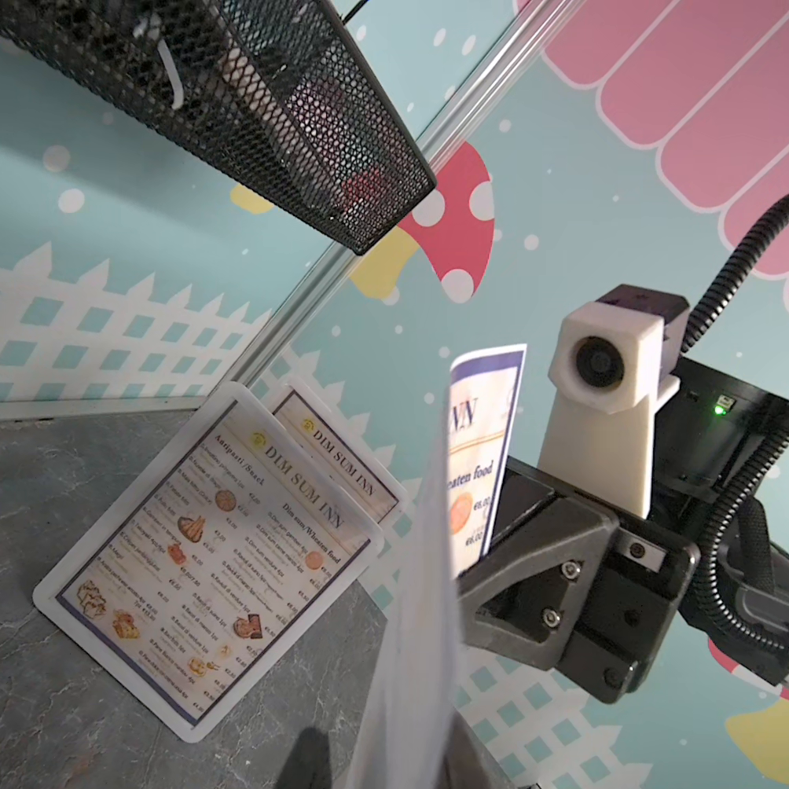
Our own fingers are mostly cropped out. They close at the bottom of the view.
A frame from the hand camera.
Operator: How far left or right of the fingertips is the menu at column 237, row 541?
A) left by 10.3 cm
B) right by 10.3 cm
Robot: A)
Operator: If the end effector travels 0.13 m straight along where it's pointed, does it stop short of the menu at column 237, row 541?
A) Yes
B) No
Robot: A)
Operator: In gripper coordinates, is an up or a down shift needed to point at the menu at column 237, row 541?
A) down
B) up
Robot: A)
